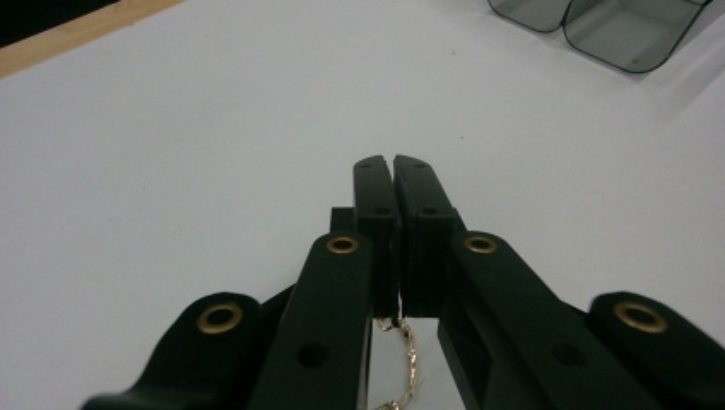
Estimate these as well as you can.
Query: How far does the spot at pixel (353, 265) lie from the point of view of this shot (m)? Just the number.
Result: 0.072
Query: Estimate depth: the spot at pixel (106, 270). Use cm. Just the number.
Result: 18.3
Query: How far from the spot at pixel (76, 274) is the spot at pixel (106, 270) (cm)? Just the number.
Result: 1.6
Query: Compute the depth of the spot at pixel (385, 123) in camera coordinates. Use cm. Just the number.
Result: 21.7
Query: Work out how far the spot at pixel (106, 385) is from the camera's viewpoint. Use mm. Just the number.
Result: 155
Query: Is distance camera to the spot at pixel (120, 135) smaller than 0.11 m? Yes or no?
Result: no
